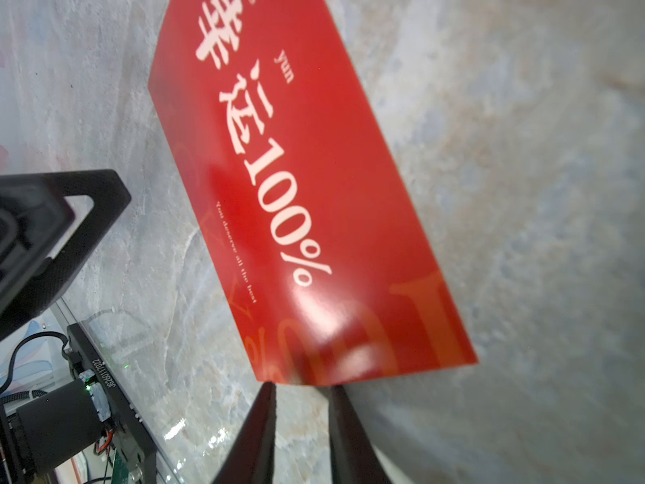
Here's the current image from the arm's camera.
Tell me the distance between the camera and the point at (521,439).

Approximately 6.9 centimetres.

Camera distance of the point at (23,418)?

Around 22.4 centimetres.

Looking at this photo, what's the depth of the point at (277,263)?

10.0 centimetres from the camera.

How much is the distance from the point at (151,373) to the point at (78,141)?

My estimate is 17.6 centimetres.

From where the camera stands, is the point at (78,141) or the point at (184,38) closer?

The point at (184,38) sits closer.

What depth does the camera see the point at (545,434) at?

About 6.6 centimetres.

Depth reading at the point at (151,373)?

Roughly 19.8 centimetres from the viewpoint.

